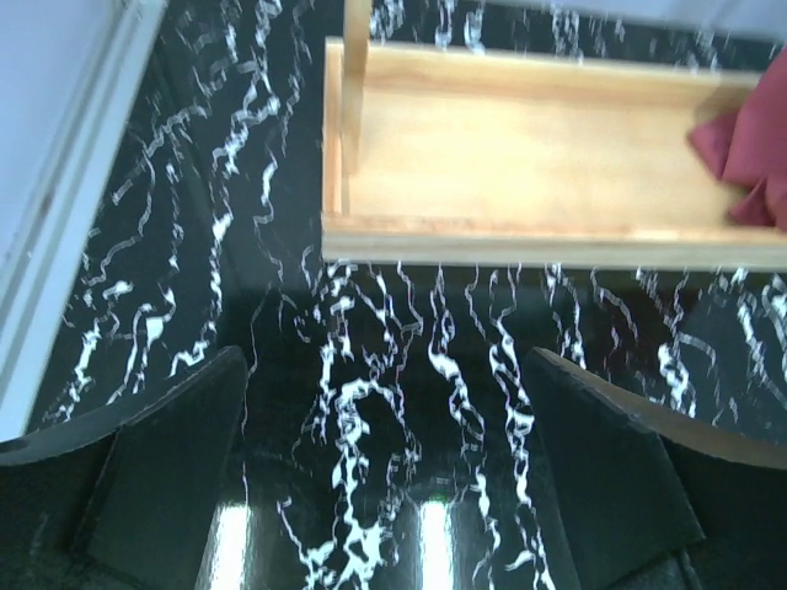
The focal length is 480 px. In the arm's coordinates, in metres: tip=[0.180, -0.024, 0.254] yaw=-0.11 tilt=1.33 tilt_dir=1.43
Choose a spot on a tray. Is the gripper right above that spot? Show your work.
Tray: pixel (493, 159)
Spot straight below the gripper: (349, 467)
Gap right in the picture ≈ 0.138 m
Gap up in the picture ≈ 0.320 m
Picture right, in the arm's axes = (cos(yaw), sin(yaw)) = (cos(-0.11), sin(-0.11)) = (0.994, -0.110)
Picture up, in the arm's axes = (-sin(yaw), cos(yaw)) = (0.110, 0.994)
Move = gap right × picture right + gap up × picture up = 0.138 × (0.994, -0.110) + 0.320 × (0.110, 0.994) = (0.172, 0.303) m
Goal = tip + move = (0.180, -0.024) + (0.172, 0.303) = (0.352, 0.279) m
Length of the move = √(0.172² + 0.303²) = 0.348 m
Lined up (within 0.02 m)? 0.348 ≥ 0.02, so no
